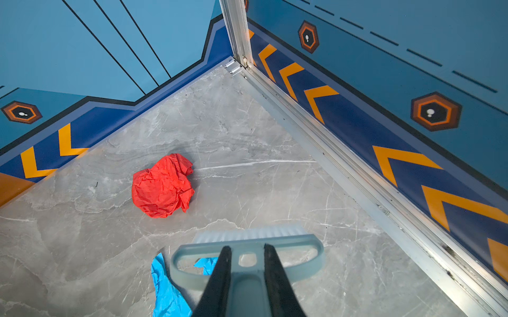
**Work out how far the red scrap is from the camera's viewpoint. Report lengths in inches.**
12.6

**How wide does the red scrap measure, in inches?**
4.1

